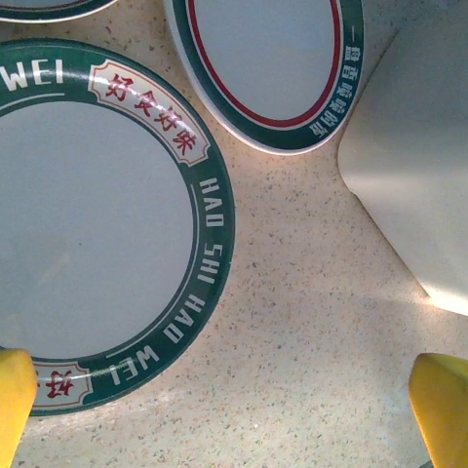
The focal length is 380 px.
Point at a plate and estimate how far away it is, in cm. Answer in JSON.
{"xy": [69, 214], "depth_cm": 19.4}
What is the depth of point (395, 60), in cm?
33.7
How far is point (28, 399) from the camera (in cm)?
9.2
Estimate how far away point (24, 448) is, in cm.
19.3
